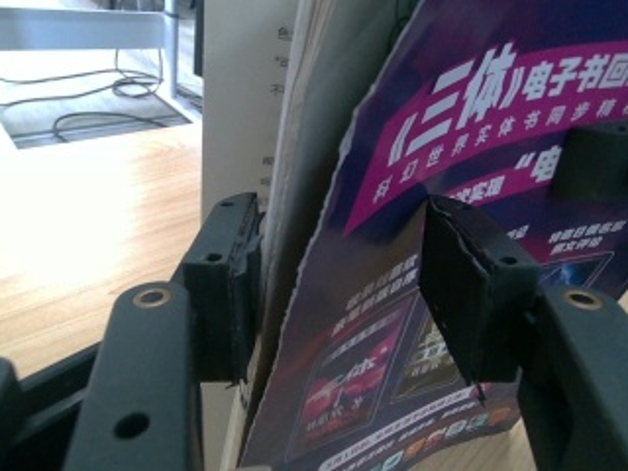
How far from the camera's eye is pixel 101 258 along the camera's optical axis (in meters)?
0.305

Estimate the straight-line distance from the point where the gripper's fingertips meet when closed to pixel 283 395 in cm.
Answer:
5.6

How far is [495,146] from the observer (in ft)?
0.383

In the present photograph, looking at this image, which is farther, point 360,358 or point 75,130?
point 75,130

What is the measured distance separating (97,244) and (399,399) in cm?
24.9

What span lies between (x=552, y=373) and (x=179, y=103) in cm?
200.5

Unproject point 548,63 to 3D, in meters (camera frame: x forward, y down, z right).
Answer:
(0.108, -0.044, 0.060)

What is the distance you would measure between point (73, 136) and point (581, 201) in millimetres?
1730

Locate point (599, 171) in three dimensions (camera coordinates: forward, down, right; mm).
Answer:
(121, -18, 82)

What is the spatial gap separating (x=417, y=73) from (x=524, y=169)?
0.058 metres

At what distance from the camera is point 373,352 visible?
143 mm

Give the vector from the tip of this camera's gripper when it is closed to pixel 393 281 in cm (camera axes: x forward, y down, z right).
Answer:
(1.8, 1.8, 1.8)

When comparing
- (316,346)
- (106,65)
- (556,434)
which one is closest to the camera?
(556,434)

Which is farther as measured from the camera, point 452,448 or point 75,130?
point 75,130

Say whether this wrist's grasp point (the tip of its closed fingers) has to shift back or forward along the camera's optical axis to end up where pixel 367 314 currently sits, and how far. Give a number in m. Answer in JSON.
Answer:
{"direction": "forward", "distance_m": 0.021}

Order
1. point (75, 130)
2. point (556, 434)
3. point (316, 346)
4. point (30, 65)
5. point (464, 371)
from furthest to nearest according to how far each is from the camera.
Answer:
point (30, 65) > point (75, 130) > point (316, 346) > point (464, 371) > point (556, 434)

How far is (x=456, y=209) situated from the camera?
97 millimetres

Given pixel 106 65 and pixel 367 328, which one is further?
pixel 106 65

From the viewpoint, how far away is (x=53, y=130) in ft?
5.029

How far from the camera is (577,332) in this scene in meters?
0.063

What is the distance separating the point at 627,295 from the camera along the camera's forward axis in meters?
0.402

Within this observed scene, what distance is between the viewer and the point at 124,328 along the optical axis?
0.066 metres

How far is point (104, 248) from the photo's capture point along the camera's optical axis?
0.313 meters

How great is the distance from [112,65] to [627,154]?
2.316 metres

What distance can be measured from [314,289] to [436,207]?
3.5cm

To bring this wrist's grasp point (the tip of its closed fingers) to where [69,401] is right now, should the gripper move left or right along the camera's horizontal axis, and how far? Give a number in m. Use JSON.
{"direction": "left", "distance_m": 0.043}

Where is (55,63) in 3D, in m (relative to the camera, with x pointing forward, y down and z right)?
(1.935, -0.784, -1.178)
